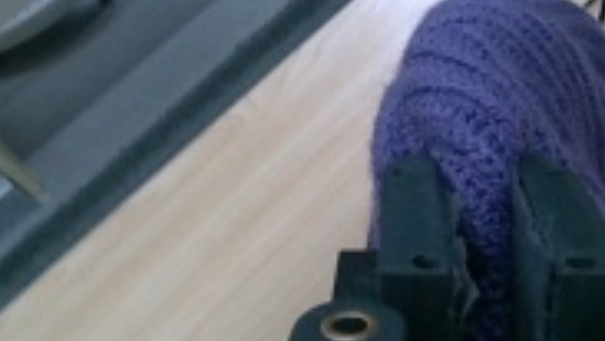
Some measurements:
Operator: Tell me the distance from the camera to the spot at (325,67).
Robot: 557 mm
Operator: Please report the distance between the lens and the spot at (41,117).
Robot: 1713 mm
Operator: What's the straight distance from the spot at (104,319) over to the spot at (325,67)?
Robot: 239 mm
